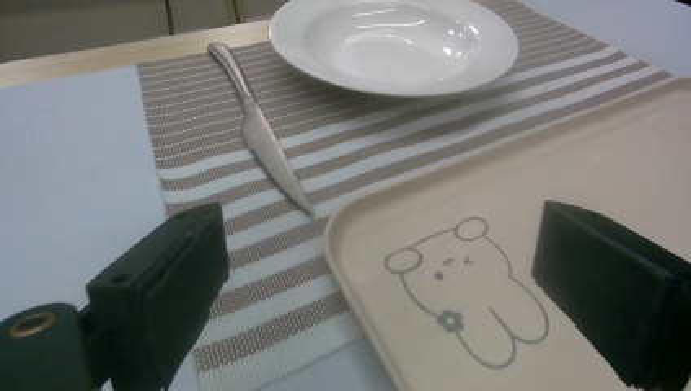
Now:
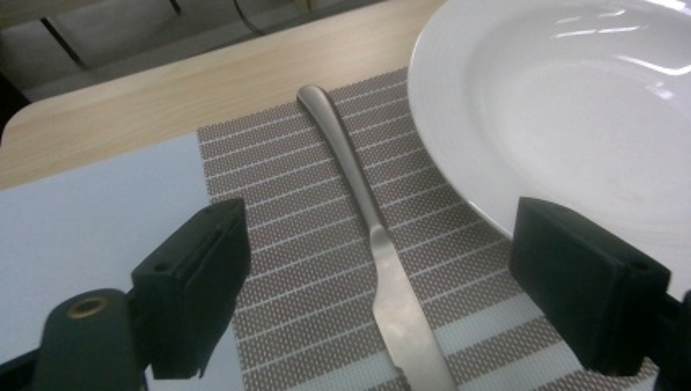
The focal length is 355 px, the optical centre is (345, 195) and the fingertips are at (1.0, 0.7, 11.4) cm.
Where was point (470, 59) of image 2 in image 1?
[309, 26]
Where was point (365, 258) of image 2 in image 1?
[241, 113]
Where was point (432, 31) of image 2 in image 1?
[282, 13]
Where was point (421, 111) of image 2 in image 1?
[278, 45]
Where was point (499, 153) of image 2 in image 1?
[327, 64]
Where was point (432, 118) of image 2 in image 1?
[285, 48]
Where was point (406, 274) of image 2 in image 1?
[266, 118]
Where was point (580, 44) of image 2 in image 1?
[370, 21]
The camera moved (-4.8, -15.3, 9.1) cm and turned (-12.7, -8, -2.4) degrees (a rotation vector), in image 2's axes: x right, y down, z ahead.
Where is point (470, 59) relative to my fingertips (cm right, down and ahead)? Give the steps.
Match in image 1: (309, 26)
Lens distortion: small
Without the rotation = (309, 26) rotated by (12.7, 8, 2.4) degrees = (367, -84)
Parallax in y = -84 - 59 = -143 px
Pixels from centre = -84 - 195 = -279 px
Depth = (focal length · move down - pixels from centre · move ahead) / parallax = (355 · (-15.3) - (-279) · 9.1) / (-143) = (-5431.5 - (-2538.9)) / (-143) = -2892.6 / (-143) = 20.2 cm
Right of the camera = (x - centre x) · depth / focal length = (470 - 345) · 20.2 / 355 = 7.1 cm
Down from the camera = (y - centre y) · depth / focal length = (59 - 195) · 20.2 / 355 = -7.7 cm
Offset = (right, down, depth) - fingertips = (7.1, -7.7, 20.2) - (1.0, 0.7, 11.4) = (6.1, -8.4, 8.8) cm
Would the fingertips close on that exact spot? no
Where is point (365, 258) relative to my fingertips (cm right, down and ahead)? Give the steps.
Match in image 1: (241, 113)
Lens distortion: small
Without the rotation = (241, 113) rotated by (12.7, 8, 2.4) degrees = (292, 25)
Parallax in y = 25 - 258 = -233 px
Pixels from centre = 25 - 195 = -170 px
Depth = (focal length · move down - pixels from centre · move ahead) / parallax = (355 · (-15.3) - (-170) · 9.1) / (-233) = (-5431.5 - (-1547)) / (-233) = -3884.5 / (-233) = 16.7 cm
Right of the camera = (x - centre x) · depth / focal length = (365 - 345) · 16.7 / 355 = 0.9 cm
Down from the camera = (y - centre y) · depth / focal length = (258 - 195) · 16.7 / 355 = 3.0 cm
Offset = (right, down, depth) - fingertips = (0.9, 3.0, 16.7) - (1.0, 0.7, 11.4) = (-0.1, 2.3, 5.3) cm
Would the fingertips close on that exact spot? no
